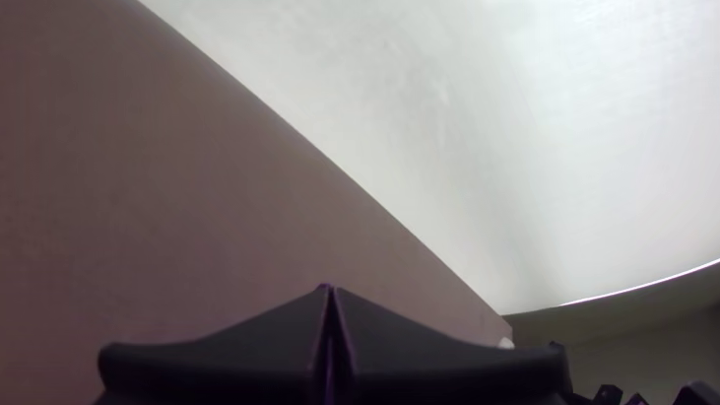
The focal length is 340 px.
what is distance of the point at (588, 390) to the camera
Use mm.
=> around 1385 millimetres
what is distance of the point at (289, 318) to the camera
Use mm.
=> around 71 millimetres
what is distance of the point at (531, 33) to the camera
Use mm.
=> around 310 millimetres
